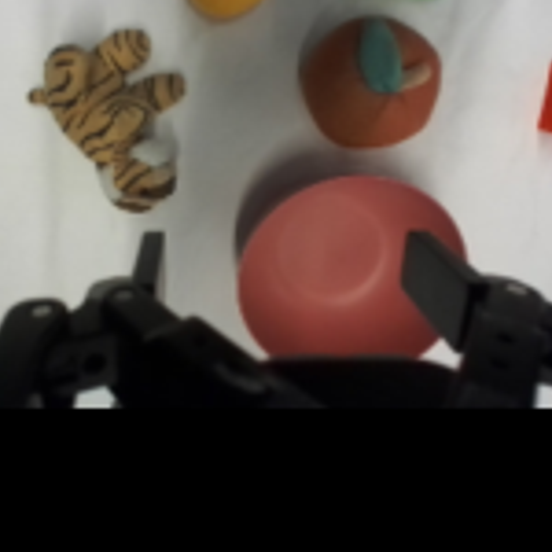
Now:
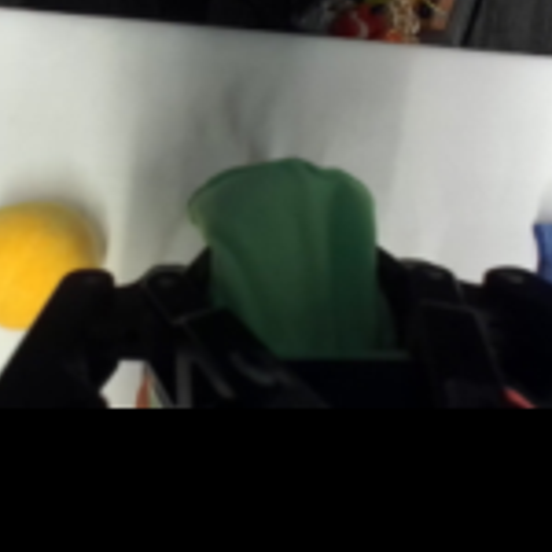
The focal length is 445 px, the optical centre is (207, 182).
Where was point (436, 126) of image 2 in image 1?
out of view
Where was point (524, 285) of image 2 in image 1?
on the gripper
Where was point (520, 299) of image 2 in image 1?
on the gripper
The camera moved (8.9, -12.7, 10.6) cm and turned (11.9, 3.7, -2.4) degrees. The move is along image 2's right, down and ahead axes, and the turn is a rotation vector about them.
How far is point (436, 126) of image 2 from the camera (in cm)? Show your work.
In image 1: out of view, so can't triangulate
Depth ≈ 26.4 cm
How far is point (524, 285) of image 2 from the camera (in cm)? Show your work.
In image 1: it moves with the camera, so can't triangulate
Depth ≈ 11.1 cm
